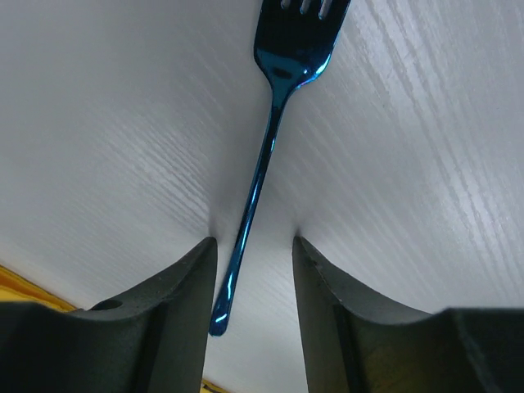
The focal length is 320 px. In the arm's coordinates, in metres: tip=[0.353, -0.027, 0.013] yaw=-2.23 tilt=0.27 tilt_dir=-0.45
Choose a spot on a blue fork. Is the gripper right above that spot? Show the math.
Blue fork: at (270, 139)
Going straight down, the gripper lands at: (254, 241)
Gap right in the image ≈ 0.007 m
Gap up in the image ≈ 0.053 m
Image right, in the arm's axes = (cos(yaw), sin(yaw)) = (cos(-2.23), sin(-2.23)) = (-0.612, -0.790)
Image up, in the arm's axes = (-sin(yaw), cos(yaw)) = (0.790, -0.612)
Move = gap right × image right + gap up × image up = 0.007 × (-0.612, -0.790) + 0.053 × (0.790, -0.612) = (0.038, -0.038) m
New position = tip + move = (0.353, -0.027) + (0.038, -0.038) = (0.391, -0.065) m
Length of the move = √(0.038² + (-0.038)²) = 0.054 m
Lined up (within 0.02 m)? 0.054 ≥ 0.02, so no
